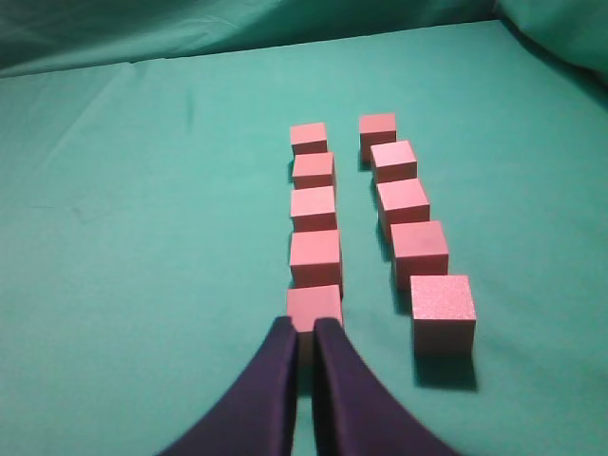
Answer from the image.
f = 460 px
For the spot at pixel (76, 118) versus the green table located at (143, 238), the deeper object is the spot at pixel (76, 118).
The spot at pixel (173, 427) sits 23.1 centimeters from the camera.
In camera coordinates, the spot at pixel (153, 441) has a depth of 22.7 centimeters.
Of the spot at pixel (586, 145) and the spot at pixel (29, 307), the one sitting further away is the spot at pixel (586, 145).
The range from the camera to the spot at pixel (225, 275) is 30.5 centimeters.
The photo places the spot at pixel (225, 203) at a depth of 36.6 centimeters.
